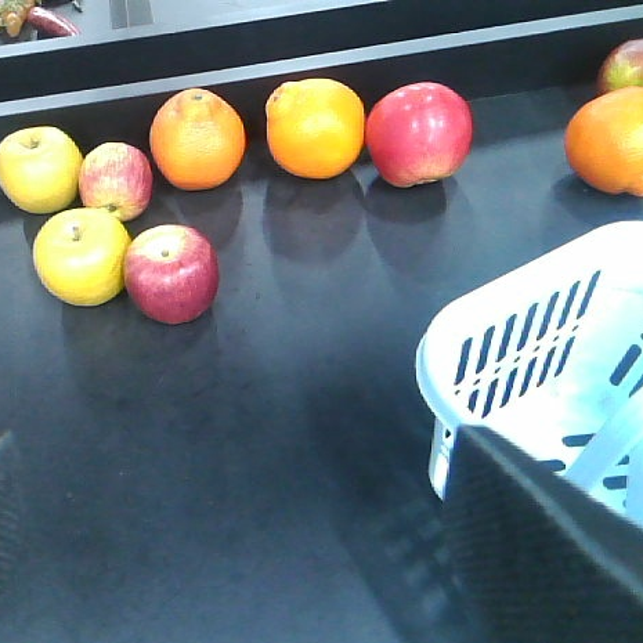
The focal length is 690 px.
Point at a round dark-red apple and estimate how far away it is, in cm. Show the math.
Position in the image: (419, 127)
Edge pixels: (366, 146), (472, 120)
Span in pixels = √((472 - 366)² + (146 - 120)²) = 109 px
Real span ≈ 9.3 cm
Distance from the camera = focal length × real span / span in pixels = 690 × 9.3 / 109 = 58.9 cm
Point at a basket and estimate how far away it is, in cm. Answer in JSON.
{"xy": [566, 356], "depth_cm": 48.0}
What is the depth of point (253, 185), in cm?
68.4
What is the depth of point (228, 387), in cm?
53.0
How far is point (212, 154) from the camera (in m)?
0.634
